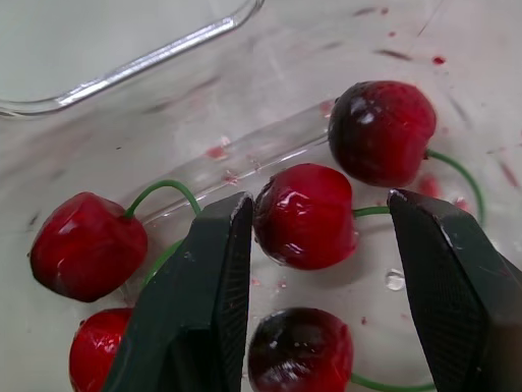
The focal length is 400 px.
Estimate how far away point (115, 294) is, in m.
0.13
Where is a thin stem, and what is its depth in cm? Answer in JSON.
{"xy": [431, 154], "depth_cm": 12.9}
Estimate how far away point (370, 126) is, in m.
0.11
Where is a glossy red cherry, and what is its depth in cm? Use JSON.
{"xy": [382, 121], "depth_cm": 11.2}
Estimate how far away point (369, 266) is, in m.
0.13
